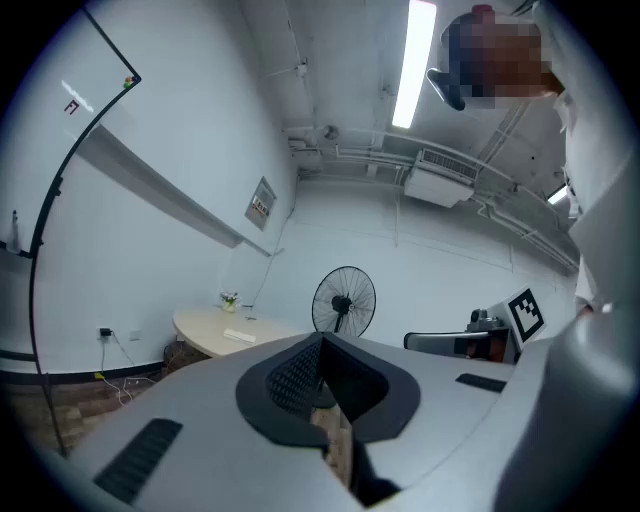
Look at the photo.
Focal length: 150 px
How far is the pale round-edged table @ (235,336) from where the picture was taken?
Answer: 26.0 in
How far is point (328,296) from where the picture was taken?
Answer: 61.1 in
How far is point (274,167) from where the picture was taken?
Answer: 72.5 in
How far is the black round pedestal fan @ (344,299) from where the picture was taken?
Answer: 58.7 in
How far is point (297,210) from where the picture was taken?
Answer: 101.8 in
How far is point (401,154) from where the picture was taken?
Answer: 78.2 in
